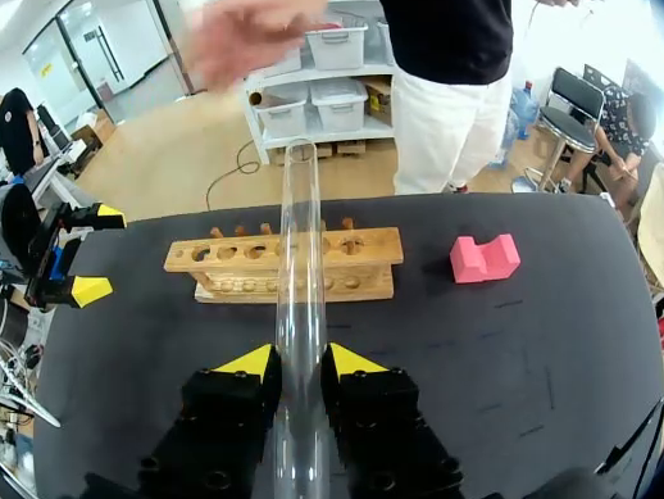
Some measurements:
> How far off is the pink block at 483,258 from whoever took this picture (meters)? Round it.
About 0.30 meters.
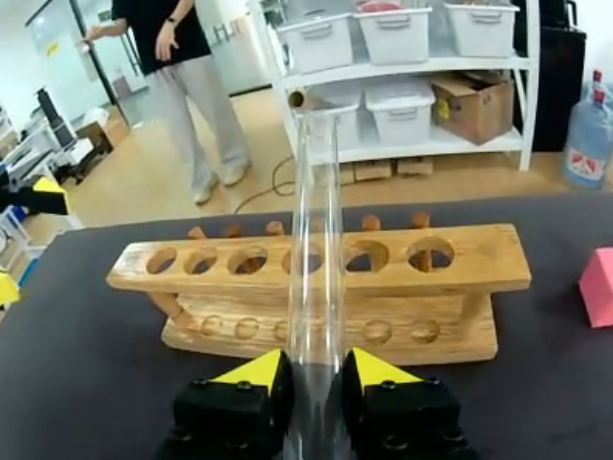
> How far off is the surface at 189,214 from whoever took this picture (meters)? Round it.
About 1.83 meters.
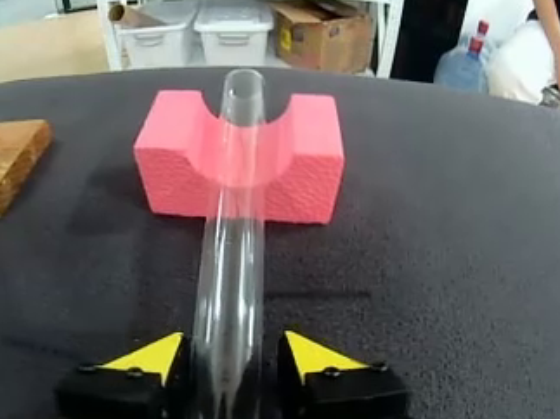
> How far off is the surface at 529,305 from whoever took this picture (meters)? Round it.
About 0.13 meters.
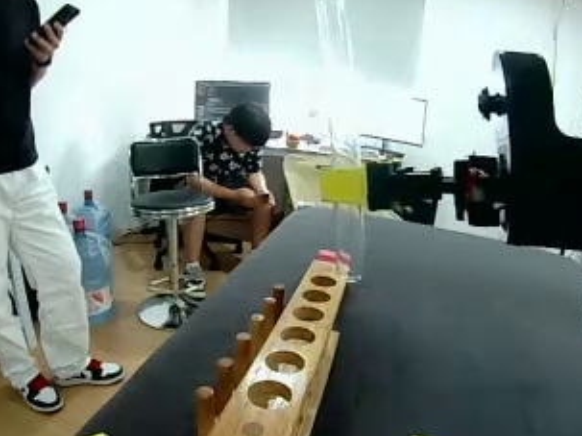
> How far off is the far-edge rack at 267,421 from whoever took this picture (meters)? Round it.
About 0.17 meters.
